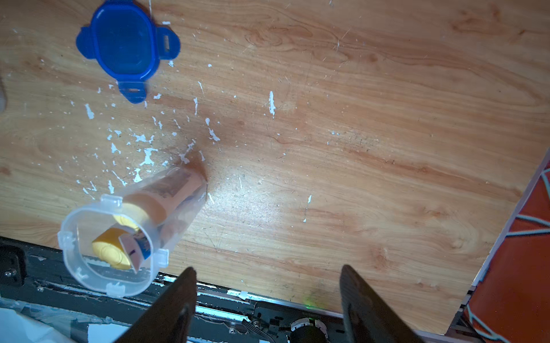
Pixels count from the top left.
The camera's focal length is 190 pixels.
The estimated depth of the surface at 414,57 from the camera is 23.7 centimeters.
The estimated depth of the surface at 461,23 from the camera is 22.6 centimeters.
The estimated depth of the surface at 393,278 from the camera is 31.5 centimeters.
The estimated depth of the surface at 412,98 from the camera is 24.8 centimeters.
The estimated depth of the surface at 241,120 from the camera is 26.3 centimeters.
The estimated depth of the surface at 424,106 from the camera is 25.0 centimeters.
